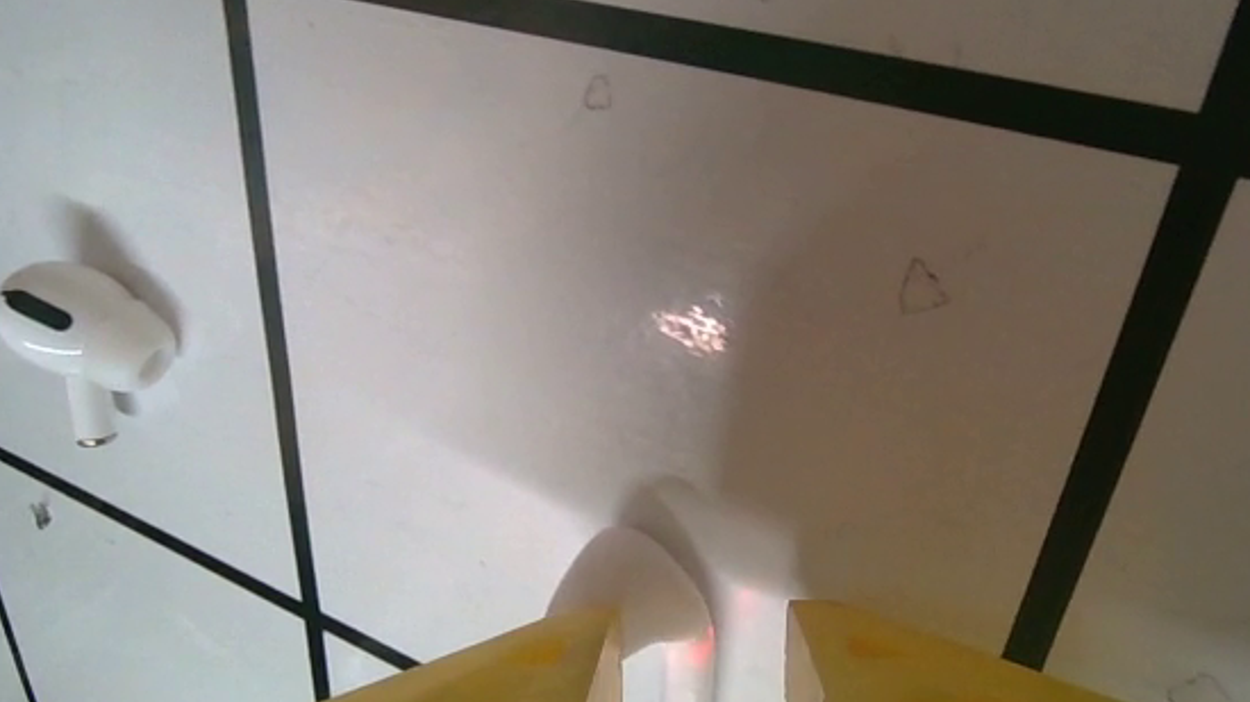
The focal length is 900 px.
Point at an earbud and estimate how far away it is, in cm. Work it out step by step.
Location: (64, 314)
Edge pixels: (35, 264), (129, 392)
Span in the image = √((129 - 35)² + (392 - 264)²) = 159 px
Physical span ≈ 2.1 cm
Depth = focal length · physical span / span in the image = 900 · 2.1 / 159 = 11.9 cm
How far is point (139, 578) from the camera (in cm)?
16.6
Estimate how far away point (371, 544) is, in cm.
12.9
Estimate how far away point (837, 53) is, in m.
0.074
